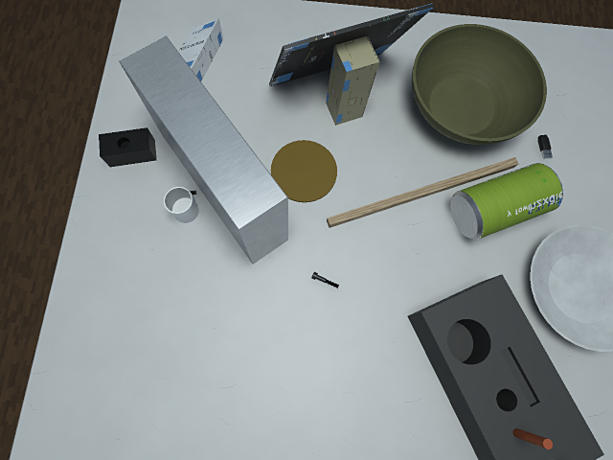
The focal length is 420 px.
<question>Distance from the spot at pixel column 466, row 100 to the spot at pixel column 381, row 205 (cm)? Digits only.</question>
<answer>21.4</answer>
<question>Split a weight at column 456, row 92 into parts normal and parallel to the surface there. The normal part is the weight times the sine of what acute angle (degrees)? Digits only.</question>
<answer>90</answer>
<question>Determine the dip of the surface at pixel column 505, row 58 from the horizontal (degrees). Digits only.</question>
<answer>60</answer>
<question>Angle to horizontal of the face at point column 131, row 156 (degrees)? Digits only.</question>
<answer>89</answer>
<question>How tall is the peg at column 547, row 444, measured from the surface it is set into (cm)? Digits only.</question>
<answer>5.6</answer>
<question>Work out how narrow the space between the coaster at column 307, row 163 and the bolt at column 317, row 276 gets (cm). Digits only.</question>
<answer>9.6</answer>
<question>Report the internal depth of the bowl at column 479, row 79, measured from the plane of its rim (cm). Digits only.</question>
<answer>5.9</answer>
